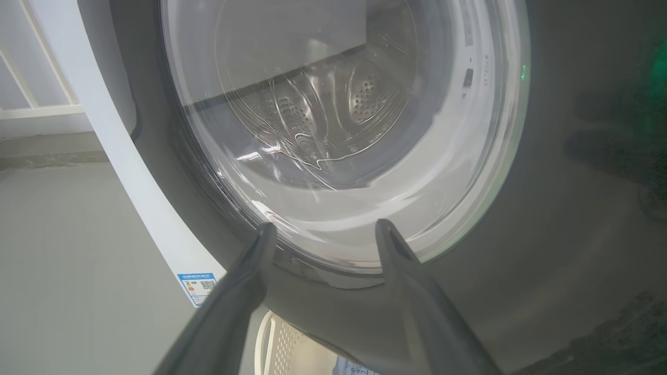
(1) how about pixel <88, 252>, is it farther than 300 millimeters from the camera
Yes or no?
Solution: Yes.
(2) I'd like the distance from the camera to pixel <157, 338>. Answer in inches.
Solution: Roughly 19.7 inches.
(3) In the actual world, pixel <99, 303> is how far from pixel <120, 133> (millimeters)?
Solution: Roughly 482 millimeters.
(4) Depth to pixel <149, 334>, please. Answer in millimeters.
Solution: Roughly 506 millimeters.
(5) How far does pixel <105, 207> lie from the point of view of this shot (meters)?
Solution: Roughly 0.868 meters.
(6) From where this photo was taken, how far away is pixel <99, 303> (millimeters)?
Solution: Roughly 562 millimeters.
